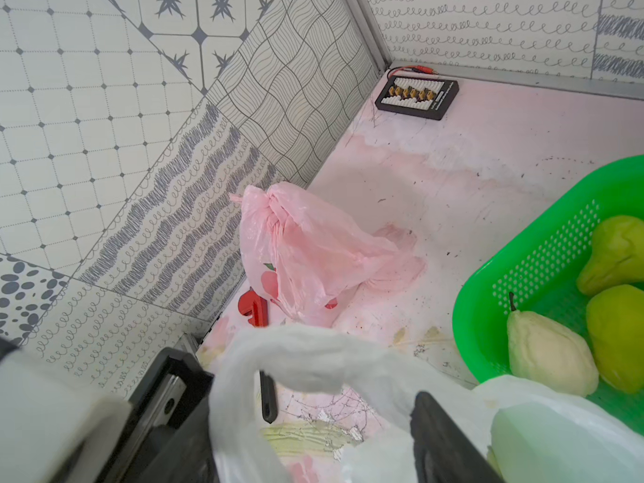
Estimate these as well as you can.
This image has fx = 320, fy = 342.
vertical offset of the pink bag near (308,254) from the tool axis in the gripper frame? down 5.0 inches
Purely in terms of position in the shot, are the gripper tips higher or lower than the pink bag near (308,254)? lower
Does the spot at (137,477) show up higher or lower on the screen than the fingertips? lower
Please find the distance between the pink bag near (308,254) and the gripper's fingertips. approximately 13.0 inches
